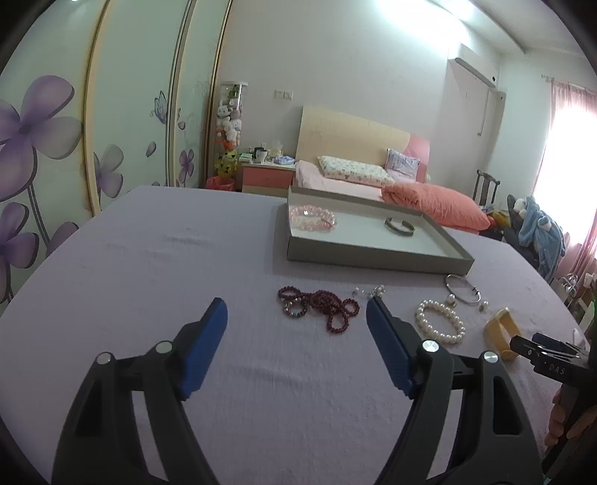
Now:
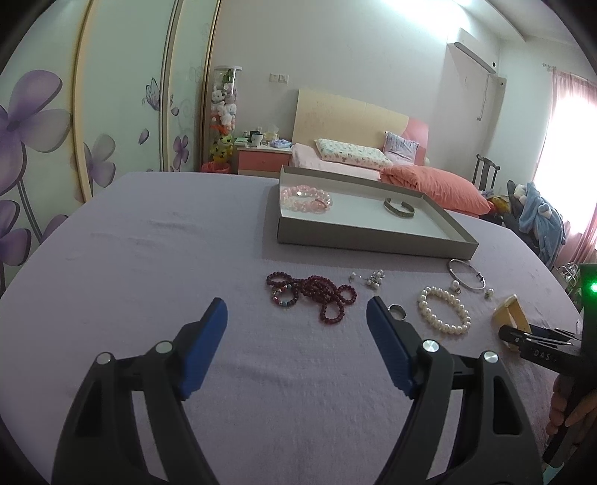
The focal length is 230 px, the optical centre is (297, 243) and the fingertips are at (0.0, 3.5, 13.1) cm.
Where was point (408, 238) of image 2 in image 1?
[407, 256]
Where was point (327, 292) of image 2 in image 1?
[333, 304]
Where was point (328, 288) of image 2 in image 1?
[334, 301]
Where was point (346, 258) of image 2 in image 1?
[350, 275]
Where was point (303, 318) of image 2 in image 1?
[312, 327]
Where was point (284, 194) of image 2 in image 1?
[292, 214]
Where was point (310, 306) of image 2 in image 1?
[317, 317]
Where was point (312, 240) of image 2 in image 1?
[318, 258]
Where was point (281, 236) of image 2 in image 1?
[291, 254]
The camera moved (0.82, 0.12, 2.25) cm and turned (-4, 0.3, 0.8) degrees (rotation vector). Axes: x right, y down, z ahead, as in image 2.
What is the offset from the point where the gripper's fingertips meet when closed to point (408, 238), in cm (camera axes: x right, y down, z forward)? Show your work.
In image 1: (407, 256)
Lens distortion: small
With the camera's turn undone = (407, 256) rotated by (4, -0.3, -0.8) degrees = (405, 238)
Disparity in x = 405 - 408 = -3 px, too small to triangulate
Depth ≈ 27.5 cm
Right of the camera ≈ 14.5 cm
Down from the camera ≈ -0.6 cm
Offset = (right, down, depth) - fingertips = (14.5, -0.6, 27.5) - (0.0, 3.5, 13.1) = (14.5, -4.1, 14.4) cm
Is that point where the fingertips would close? no
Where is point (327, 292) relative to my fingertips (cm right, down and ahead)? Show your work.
In image 1: (333, 304)
Lens distortion: small
With the camera's turn undone = (333, 304) rotated by (4, -0.3, -0.8) degrees = (332, 287)
Disparity in x = 332 - 327 = 5 px, too small to triangulate
Depth ≈ 21.4 cm
Right of the camera = (x - centre x) · depth / focal length = (327 - 297) · 21.4 / 230 = 2.8 cm
Down from the camera = (y - centre y) · depth / focal length = (292 - 243) · 21.4 / 230 = 4.6 cm
Offset = (right, down, depth) - fingertips = (2.8, 4.6, 21.4) - (0.0, 3.5, 13.1) = (2.8, 1.1, 8.3) cm
Is that point where the fingertips would close? no
